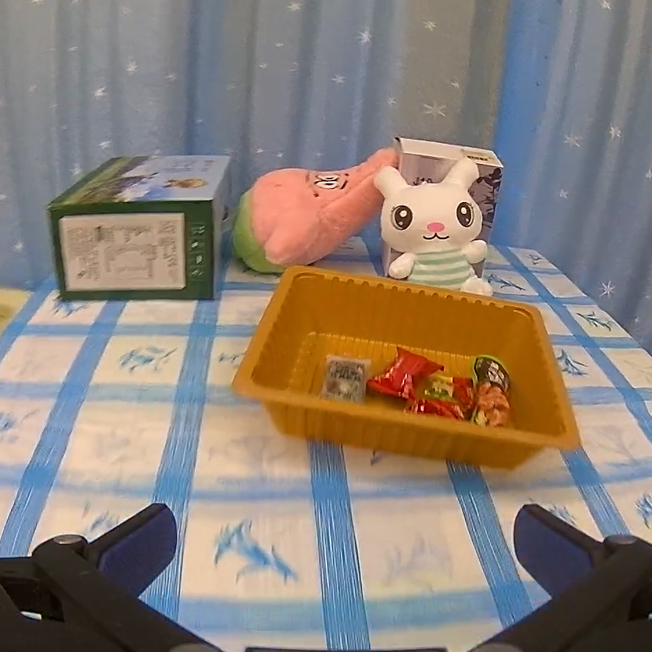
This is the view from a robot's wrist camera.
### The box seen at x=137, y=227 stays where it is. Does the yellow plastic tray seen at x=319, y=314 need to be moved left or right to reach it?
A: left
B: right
A: left

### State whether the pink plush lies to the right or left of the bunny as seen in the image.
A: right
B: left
B: left

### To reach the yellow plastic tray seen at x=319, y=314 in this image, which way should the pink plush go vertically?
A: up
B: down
B: down

